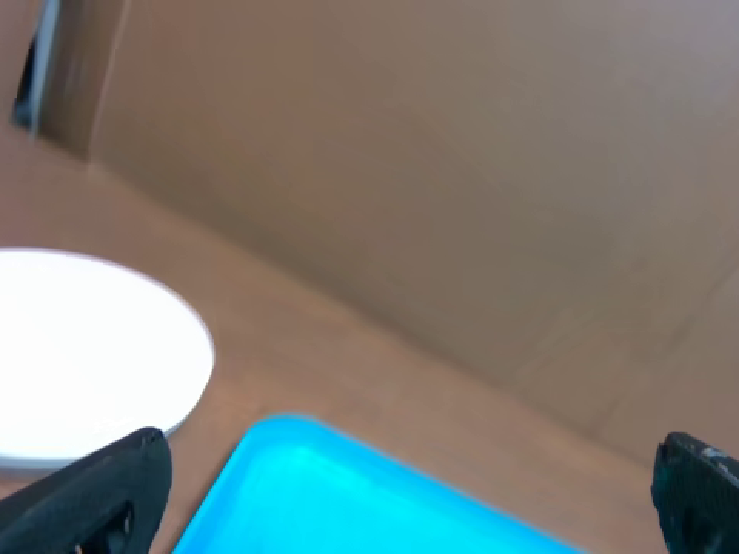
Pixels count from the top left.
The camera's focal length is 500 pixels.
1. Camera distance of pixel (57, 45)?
0.689m
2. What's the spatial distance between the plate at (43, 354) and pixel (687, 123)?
0.604m
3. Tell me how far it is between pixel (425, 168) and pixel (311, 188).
0.145m
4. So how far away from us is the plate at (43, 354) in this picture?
0.345m
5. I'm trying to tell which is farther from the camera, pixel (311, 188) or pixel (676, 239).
pixel (311, 188)
